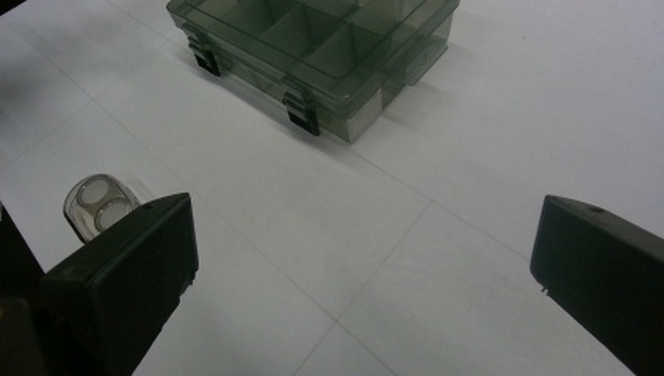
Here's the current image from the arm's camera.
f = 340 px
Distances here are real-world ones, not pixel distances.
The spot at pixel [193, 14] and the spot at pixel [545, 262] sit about 11.8 inches from each other.
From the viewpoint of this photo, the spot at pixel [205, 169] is 10.0 inches away.
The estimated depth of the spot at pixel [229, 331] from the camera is 7.7 inches.
